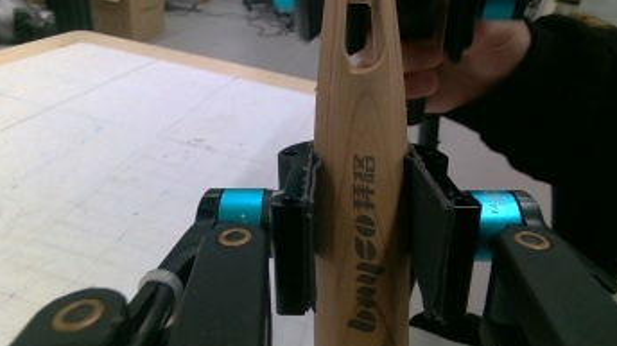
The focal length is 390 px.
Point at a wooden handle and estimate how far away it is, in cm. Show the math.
Position in the image: (363, 176)
Edge pixels: (321, 166), (402, 166)
Apparent size = 402 - 321 = 81 px
Actual size ≈ 1.7 cm
Depth = focal length * actual size / apparent size = 390 * 1.7 / 81 = 8.2 cm
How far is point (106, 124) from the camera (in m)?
0.396
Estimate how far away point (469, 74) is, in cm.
25.1
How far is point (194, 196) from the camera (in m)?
0.322
